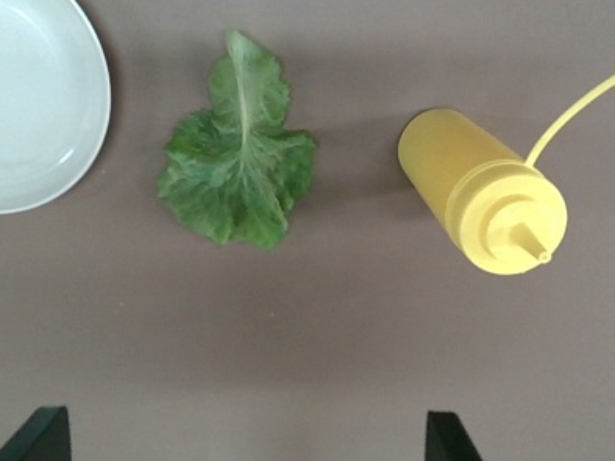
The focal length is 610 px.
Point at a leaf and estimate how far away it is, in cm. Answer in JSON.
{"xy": [239, 155], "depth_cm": 46.2}
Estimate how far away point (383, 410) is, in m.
0.580
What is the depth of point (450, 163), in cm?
37.5
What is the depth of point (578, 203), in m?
0.510
